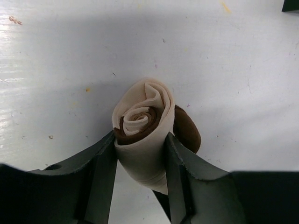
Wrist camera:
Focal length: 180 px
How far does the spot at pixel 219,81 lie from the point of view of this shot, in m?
0.191

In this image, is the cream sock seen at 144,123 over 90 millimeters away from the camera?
yes

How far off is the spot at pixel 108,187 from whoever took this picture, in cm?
11.5

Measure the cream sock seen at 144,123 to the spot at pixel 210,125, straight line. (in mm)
105

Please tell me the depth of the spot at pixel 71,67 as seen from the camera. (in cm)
12.3

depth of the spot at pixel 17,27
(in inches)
4.1

